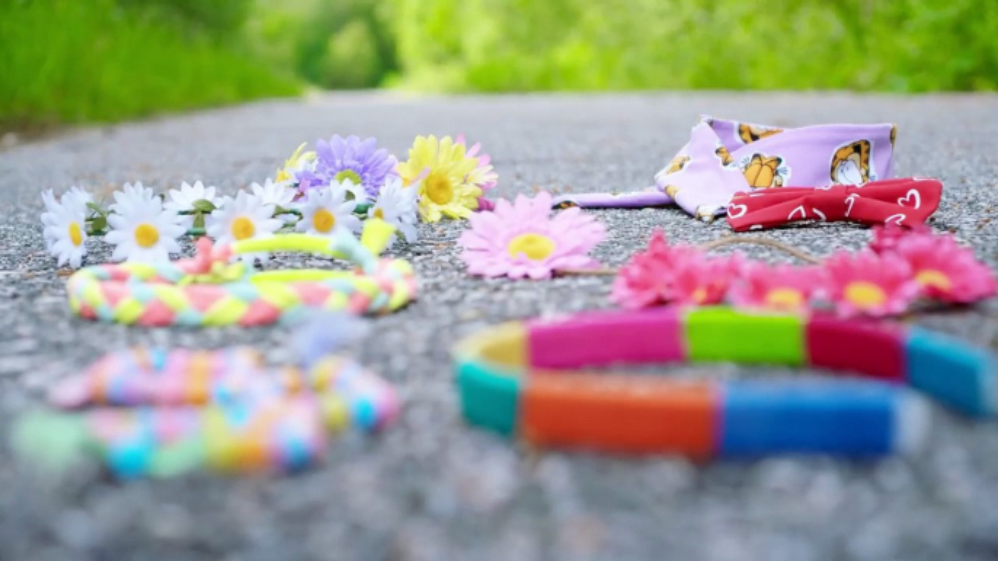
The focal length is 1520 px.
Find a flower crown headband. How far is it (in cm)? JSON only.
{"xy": [281, 201], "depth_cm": 65.7}
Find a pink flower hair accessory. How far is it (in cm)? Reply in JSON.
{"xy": [530, 240], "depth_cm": 62.0}
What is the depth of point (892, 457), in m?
0.43
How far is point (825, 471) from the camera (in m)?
0.43
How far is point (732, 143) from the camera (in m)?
0.79
